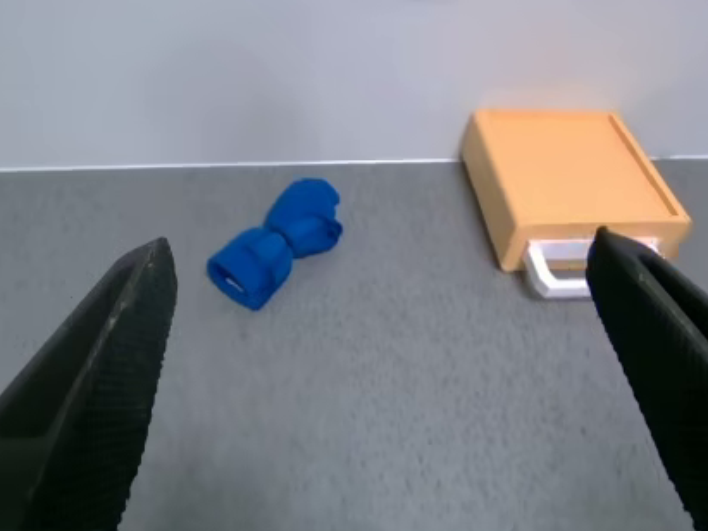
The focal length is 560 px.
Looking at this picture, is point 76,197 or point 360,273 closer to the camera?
point 360,273

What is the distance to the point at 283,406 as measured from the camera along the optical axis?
0.515m

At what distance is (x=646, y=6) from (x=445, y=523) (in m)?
0.612

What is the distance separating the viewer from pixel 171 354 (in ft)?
1.787

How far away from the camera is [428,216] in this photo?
0.701 metres

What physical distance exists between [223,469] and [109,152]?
0.454m

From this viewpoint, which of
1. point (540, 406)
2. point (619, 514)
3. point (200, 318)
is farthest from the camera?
point (200, 318)

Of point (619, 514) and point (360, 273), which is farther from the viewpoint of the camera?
point (360, 273)

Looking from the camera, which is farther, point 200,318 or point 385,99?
point 385,99

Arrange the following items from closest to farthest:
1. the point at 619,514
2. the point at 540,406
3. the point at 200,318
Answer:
the point at 619,514 < the point at 540,406 < the point at 200,318

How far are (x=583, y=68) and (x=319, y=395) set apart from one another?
51.9 cm

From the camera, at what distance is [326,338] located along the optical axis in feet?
1.864

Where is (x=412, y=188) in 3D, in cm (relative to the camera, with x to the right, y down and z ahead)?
(7.6, -10.0, 73.3)

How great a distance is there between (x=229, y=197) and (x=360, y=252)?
18.6 centimetres

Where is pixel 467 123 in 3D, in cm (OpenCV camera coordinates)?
(14.9, -18.7, 74.0)

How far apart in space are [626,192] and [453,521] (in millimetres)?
416

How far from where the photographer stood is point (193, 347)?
55.1cm

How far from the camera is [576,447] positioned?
1.663 feet

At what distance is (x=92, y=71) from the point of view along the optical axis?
2.096 feet

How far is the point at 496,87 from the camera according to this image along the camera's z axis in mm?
710

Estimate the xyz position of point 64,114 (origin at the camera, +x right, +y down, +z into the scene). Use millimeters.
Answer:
(-356, -185, 673)

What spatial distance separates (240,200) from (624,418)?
489mm

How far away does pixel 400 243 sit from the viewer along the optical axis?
66.5 cm
